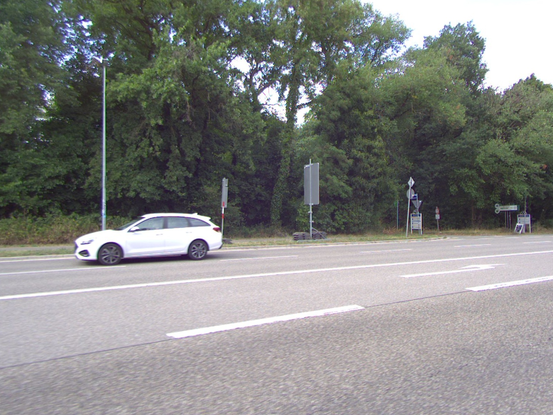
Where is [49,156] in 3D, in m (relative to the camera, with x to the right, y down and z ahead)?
(-11.71, -2.51, 18.82)

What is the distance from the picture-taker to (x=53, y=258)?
1165 centimetres

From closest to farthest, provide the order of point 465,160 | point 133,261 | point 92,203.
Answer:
1. point 133,261
2. point 92,203
3. point 465,160

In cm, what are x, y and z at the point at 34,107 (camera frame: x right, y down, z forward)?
(-1211, -478, 1820)

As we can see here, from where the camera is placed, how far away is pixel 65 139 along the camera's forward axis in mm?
19887

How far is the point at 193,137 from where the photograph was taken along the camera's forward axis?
20.2 meters

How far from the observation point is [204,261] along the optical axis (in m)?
11.2

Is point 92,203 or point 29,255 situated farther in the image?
point 92,203

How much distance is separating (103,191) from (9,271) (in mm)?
10142

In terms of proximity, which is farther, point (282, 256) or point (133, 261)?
point (282, 256)

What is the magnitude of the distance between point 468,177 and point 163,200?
29.8 meters

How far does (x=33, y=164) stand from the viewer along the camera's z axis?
19.2 metres

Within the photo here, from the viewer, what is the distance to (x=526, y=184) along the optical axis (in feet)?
118

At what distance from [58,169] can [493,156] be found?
35.2 m

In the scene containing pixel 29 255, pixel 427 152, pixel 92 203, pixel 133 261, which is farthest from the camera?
pixel 427 152

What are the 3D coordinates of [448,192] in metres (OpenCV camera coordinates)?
(19.68, -1.64, 41.98)

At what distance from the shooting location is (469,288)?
7.33 m

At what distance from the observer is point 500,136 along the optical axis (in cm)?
3717

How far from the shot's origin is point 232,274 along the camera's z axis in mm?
8595

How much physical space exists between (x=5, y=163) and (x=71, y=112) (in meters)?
4.47

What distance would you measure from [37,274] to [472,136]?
36.0 meters

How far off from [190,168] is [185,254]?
9.69 m

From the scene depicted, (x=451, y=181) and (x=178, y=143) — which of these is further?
(x=451, y=181)
